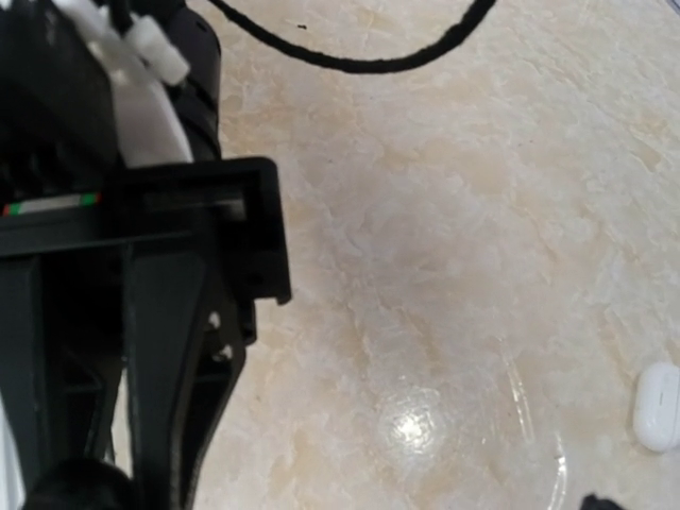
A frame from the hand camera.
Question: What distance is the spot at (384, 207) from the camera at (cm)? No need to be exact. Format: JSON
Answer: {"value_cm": 44}

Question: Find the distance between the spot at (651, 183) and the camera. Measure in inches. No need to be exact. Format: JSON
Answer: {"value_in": 18}

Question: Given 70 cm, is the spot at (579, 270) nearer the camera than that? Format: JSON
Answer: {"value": true}

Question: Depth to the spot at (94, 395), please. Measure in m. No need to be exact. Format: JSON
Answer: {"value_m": 0.16}

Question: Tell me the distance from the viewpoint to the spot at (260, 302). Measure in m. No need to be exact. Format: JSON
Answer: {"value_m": 0.40}

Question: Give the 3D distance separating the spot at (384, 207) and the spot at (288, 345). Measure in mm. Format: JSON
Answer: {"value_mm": 139}

